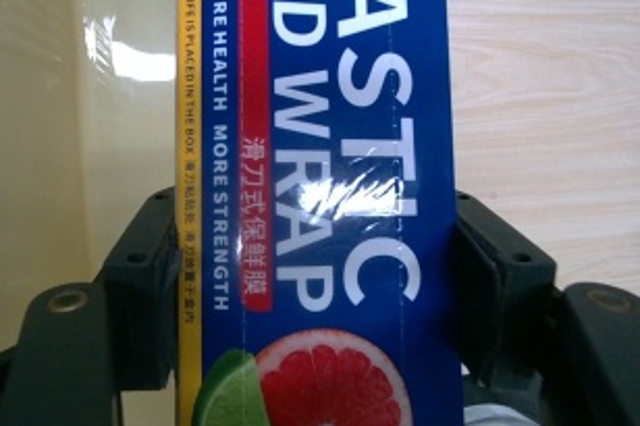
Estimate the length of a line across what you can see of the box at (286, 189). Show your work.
Physical size ≈ 5.3 cm
Edges: (177, 189), (454, 189)
Apparent size = 454 - 177 = 277 px
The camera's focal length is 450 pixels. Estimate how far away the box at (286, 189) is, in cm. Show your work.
Distance from the camera = focal length · physical size / apparent size = 450 · 5.3 / 277 = 8.6 cm
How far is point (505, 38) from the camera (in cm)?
34.8
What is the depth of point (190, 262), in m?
0.082
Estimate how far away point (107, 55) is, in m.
0.294
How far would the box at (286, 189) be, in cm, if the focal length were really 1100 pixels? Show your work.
Distance from the camera = focal length · physical size / apparent size = 1100 · 5.3 / 277 = 21.0 cm
